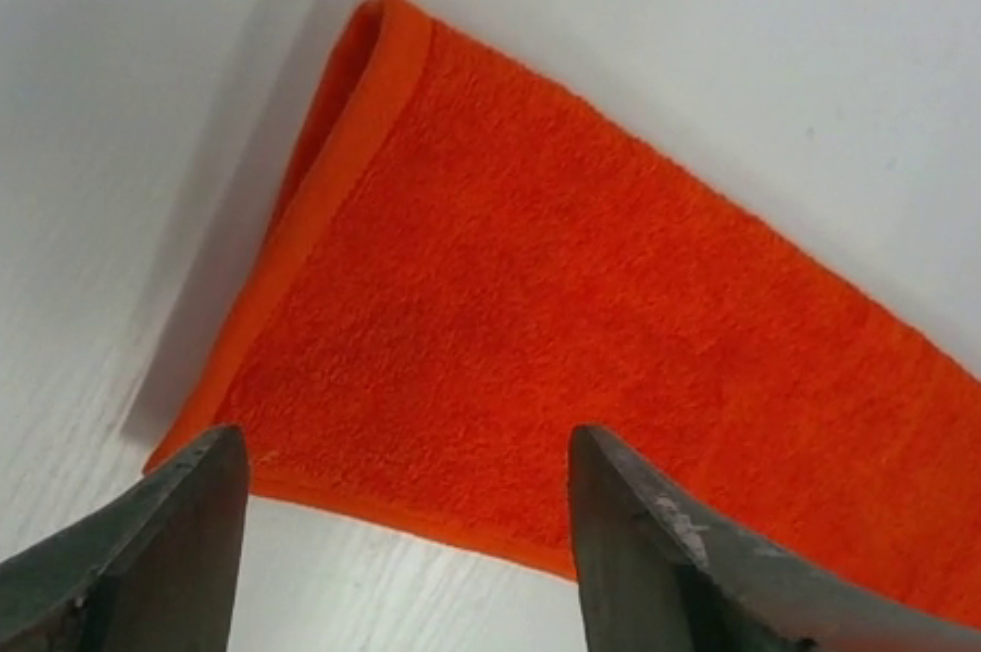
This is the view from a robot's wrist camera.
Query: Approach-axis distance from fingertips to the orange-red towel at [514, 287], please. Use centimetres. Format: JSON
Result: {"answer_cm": 8}
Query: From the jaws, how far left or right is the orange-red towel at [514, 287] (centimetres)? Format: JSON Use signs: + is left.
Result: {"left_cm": -3}
